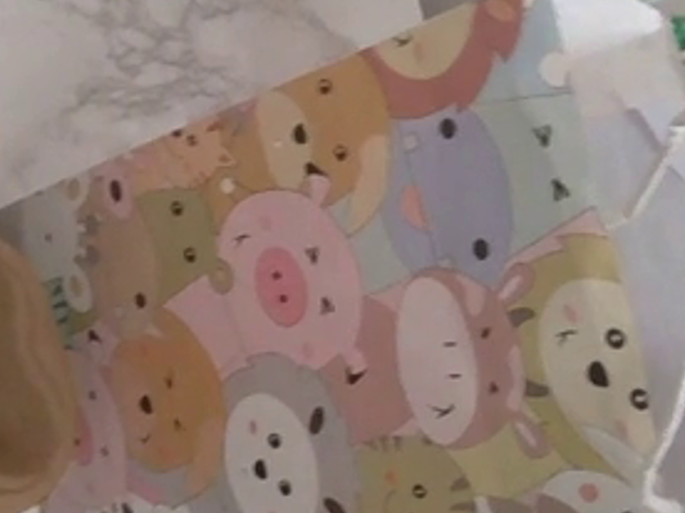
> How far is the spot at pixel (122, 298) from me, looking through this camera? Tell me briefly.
Estimated at 36.8 cm.
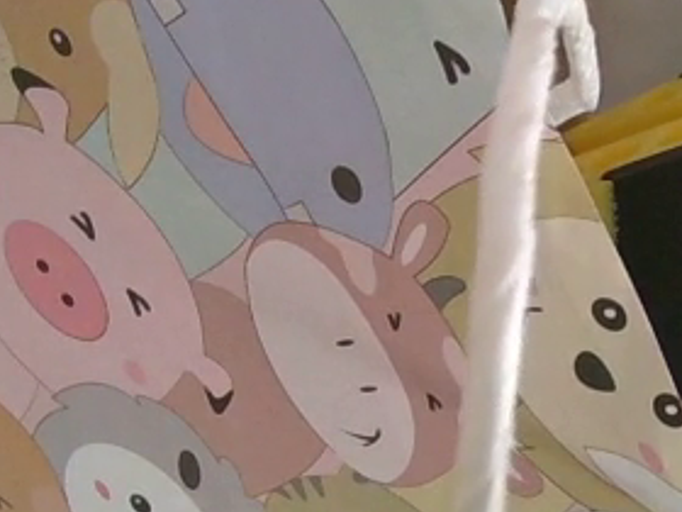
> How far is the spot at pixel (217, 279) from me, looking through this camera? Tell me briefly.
Estimated at 16.6 cm.
